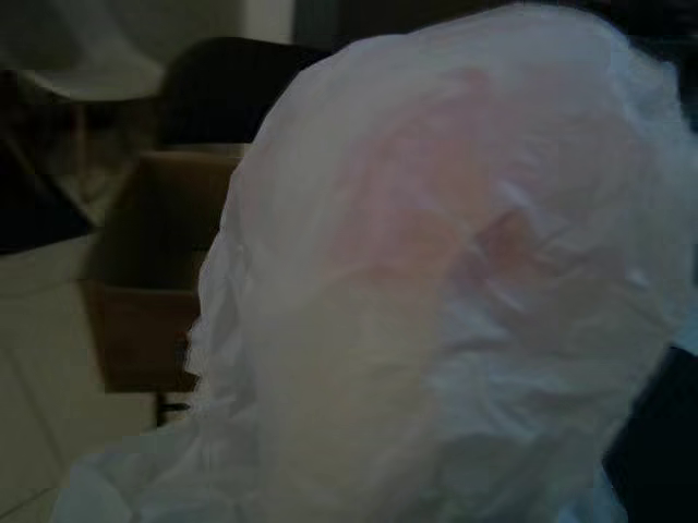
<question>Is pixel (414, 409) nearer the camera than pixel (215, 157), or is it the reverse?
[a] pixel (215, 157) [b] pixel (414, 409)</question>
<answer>b</answer>
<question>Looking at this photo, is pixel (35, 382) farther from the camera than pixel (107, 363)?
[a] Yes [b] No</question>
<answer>a</answer>
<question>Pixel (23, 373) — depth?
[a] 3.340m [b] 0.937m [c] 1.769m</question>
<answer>b</answer>
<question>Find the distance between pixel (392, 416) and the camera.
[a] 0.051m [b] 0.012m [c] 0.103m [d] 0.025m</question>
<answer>c</answer>
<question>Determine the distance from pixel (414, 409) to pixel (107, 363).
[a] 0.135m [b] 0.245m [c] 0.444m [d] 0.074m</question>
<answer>c</answer>
